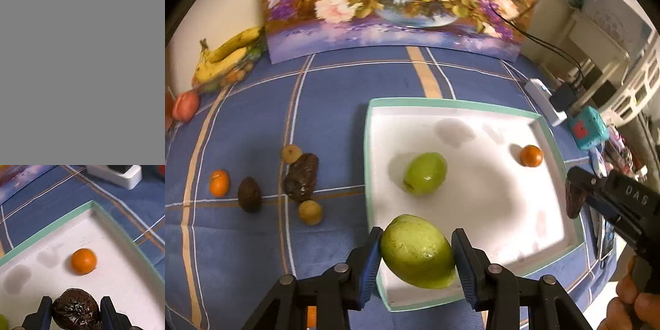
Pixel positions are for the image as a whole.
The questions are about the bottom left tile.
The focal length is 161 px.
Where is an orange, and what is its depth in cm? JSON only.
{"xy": [84, 261], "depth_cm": 19.8}
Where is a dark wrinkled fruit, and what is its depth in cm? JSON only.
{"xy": [80, 315], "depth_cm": 10.3}
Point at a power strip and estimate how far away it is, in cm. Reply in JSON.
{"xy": [127, 180], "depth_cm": 24.8}
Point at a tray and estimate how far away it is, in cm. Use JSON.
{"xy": [23, 254], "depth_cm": 25.9}
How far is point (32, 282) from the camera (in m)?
0.242
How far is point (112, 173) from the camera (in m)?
0.258
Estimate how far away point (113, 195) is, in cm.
26.6
